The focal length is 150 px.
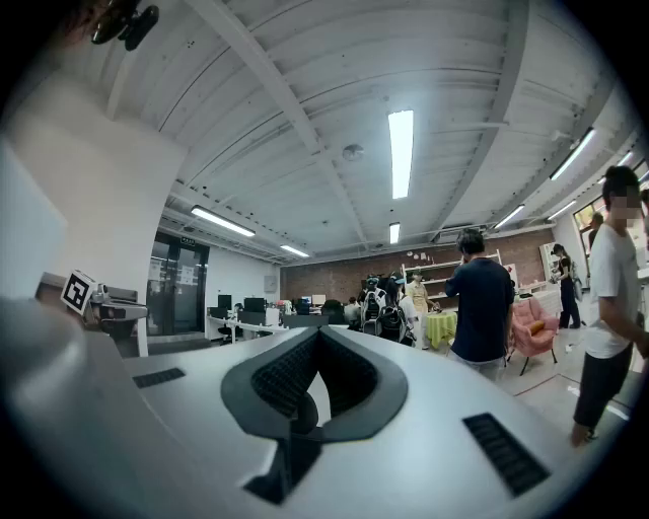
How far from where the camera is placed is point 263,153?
1.563 meters

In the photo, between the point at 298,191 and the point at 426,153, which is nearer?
the point at 426,153

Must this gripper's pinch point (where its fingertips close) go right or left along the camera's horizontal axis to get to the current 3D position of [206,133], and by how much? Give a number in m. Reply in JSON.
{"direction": "left", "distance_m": 1.199}

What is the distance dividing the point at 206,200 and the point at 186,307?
2.881 m

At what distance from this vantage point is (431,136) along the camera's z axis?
1.269m

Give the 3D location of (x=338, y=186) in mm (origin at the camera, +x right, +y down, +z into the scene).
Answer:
(235, -919, 1960)

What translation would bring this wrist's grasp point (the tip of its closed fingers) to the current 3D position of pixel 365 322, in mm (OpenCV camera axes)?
(734, 1063, 2212)

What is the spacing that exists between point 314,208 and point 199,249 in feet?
11.260

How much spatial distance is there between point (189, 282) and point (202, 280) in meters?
0.373

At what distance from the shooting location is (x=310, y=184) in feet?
7.179

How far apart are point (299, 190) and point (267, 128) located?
42.80 inches

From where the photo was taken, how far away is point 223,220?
2.115 meters

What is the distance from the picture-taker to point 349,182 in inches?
85.51

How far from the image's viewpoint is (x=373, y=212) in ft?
9.912

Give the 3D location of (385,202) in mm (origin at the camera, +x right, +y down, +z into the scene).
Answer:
(1215, -971, 2661)

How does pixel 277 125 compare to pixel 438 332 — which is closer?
pixel 277 125

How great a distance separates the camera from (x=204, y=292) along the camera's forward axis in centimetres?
352.2

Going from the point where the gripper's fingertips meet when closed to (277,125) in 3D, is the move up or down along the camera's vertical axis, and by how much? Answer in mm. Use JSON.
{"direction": "up", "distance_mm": 1342}

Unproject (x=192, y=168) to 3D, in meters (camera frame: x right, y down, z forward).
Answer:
(-1.730, -1.152, 1.547)

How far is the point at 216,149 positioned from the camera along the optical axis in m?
1.370

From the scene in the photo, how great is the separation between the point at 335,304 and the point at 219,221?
2729 mm

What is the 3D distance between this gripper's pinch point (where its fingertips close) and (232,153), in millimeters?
2127

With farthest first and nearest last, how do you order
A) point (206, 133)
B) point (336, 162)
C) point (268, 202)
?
point (268, 202)
point (336, 162)
point (206, 133)

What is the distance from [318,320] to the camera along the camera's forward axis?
2.247 metres

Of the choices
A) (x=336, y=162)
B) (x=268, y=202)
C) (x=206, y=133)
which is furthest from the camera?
(x=268, y=202)

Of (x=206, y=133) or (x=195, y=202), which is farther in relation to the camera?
(x=195, y=202)

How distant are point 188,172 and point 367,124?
2.354 m
